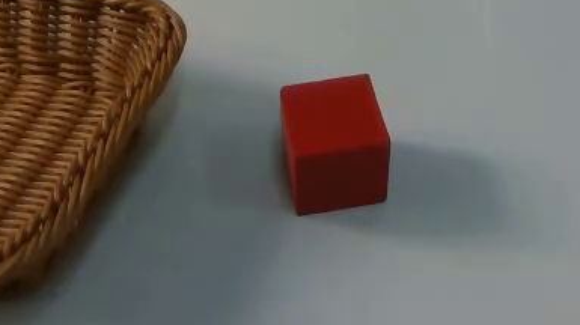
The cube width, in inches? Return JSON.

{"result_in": 2.0}

